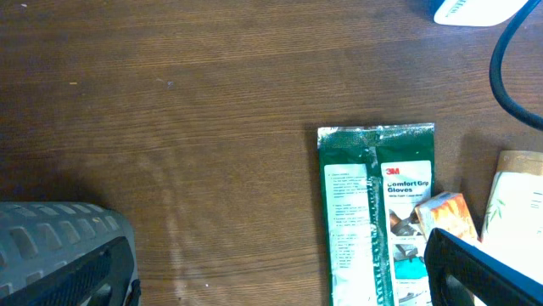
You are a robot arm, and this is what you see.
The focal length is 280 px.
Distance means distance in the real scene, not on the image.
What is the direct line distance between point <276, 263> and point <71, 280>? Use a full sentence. The vector from point <276, 263> to point <71, 280> has a length of 29.0 centimetres.
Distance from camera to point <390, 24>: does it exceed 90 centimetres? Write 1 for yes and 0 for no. 0
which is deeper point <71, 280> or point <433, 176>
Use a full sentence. Between point <433, 176> and point <71, 280>, the one that lies farther from the camera is point <433, 176>.
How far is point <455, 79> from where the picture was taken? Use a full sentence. Measured from the camera, point <455, 79> is 34.9 centimetres away.
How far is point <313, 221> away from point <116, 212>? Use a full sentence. The vector from point <313, 221> to point <116, 212> has a length of 24.4 centimetres.
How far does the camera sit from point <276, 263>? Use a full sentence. In this image, the depth of point <276, 263> is roughly 33.3 centimetres.
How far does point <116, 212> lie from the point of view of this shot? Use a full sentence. From where the picture was taken, point <116, 212> is about 34.1 centimetres away.
